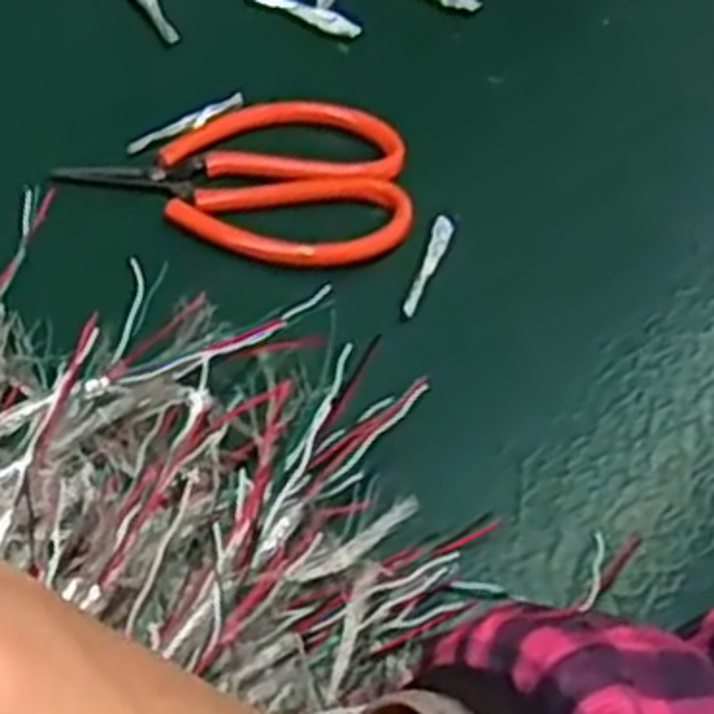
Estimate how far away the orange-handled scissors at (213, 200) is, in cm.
41.2
